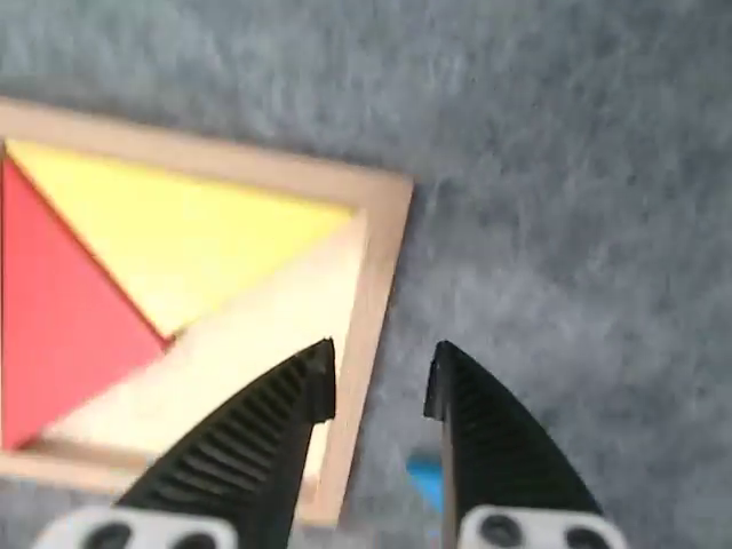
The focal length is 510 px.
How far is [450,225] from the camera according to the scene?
15.4 centimetres

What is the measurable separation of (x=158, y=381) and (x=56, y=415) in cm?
3.2

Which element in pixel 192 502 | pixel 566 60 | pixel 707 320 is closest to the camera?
pixel 192 502

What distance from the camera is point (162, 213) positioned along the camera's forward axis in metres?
0.145

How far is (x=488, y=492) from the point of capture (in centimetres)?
8.2

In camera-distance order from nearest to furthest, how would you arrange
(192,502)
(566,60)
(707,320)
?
(192,502)
(566,60)
(707,320)

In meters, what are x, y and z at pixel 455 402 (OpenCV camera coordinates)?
(0.016, 0.026, 0.104)

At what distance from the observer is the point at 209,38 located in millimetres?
140

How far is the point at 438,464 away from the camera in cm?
17.8

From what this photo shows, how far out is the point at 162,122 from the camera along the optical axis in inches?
5.76

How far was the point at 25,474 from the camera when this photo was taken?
0.171 meters

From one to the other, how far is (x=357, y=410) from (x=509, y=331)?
0.179ft

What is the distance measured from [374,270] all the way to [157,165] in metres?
0.067

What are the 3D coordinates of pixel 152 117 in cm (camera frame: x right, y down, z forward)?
(-6.3, -4.4, 14.6)

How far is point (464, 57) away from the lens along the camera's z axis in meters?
0.141

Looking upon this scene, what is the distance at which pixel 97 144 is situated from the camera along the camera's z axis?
140 mm

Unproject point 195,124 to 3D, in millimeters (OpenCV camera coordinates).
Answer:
(-52, -43, 146)

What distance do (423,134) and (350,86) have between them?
0.024 m

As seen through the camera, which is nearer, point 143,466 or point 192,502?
point 192,502

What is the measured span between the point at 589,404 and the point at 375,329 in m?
0.076

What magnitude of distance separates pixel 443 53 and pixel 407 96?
1.5cm

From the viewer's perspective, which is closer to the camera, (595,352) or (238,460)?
(238,460)

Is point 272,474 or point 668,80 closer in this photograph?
point 272,474
